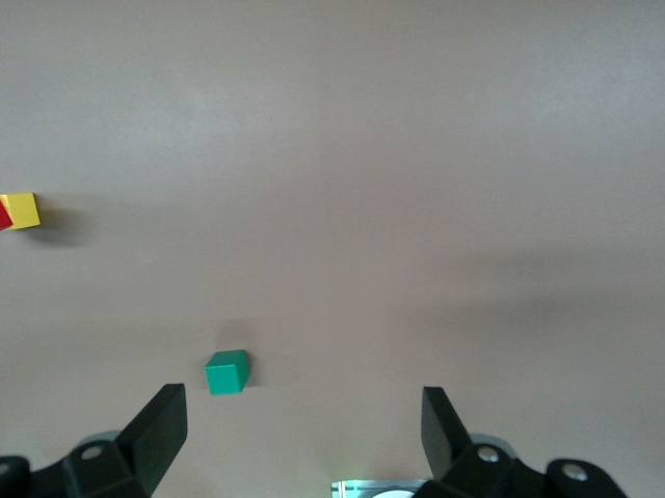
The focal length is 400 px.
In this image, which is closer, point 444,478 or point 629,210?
point 444,478

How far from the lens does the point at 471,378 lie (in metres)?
0.631

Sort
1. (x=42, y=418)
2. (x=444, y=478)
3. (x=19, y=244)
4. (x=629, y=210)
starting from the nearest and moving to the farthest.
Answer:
(x=444, y=478)
(x=629, y=210)
(x=19, y=244)
(x=42, y=418)

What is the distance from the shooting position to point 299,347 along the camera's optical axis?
0.633 m

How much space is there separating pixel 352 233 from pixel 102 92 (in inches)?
16.11

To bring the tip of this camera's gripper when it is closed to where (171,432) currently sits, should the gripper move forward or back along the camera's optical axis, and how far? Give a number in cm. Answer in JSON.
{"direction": "back", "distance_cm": 2.7}

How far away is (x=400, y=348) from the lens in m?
0.625

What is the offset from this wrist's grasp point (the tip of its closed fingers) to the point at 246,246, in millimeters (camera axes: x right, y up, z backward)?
(-121, 66, -439)

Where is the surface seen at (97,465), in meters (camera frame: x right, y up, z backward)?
(-0.061, -0.055, -0.102)

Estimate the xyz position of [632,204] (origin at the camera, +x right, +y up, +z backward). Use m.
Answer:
(0.421, 0.065, -0.564)

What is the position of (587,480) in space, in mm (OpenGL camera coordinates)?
(58, -53, -92)

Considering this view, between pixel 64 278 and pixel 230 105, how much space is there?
0.378 meters

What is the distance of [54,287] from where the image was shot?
63.0 cm

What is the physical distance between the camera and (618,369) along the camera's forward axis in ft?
2.022

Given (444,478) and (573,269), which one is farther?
(573,269)

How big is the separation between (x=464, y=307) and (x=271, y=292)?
294mm

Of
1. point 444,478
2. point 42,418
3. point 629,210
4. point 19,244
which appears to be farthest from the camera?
point 42,418

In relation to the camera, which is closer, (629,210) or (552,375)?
(629,210)

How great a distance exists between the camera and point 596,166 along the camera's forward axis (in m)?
0.556

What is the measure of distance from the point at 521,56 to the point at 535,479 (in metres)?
0.570

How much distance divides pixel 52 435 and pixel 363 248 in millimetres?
627

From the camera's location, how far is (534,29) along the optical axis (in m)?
0.524

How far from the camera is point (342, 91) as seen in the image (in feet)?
1.807

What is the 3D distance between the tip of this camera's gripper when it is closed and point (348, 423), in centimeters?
54.4

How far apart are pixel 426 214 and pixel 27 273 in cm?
62.5

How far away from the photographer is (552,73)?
0.534 meters

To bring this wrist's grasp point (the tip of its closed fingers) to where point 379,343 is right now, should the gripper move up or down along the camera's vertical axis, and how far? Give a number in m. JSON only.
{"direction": "down", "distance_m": 0.086}
